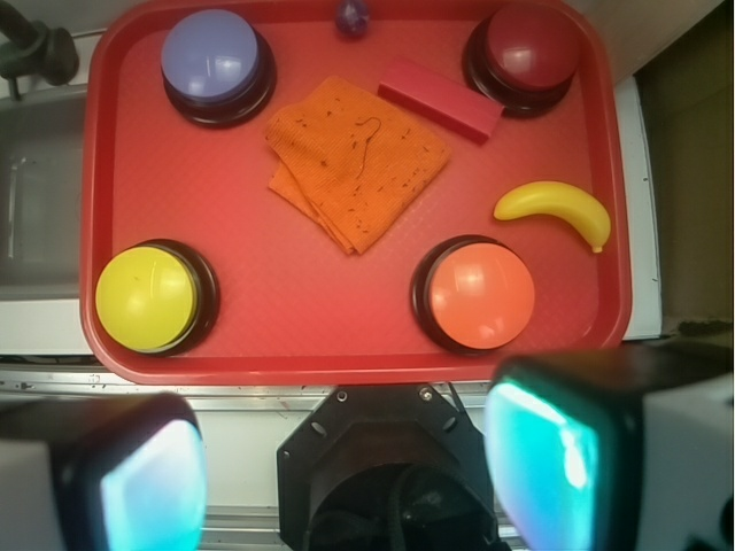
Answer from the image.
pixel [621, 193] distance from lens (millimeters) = 278
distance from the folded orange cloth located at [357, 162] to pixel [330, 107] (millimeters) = 45
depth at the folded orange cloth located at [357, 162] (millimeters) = 277
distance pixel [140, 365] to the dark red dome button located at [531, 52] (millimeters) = 366
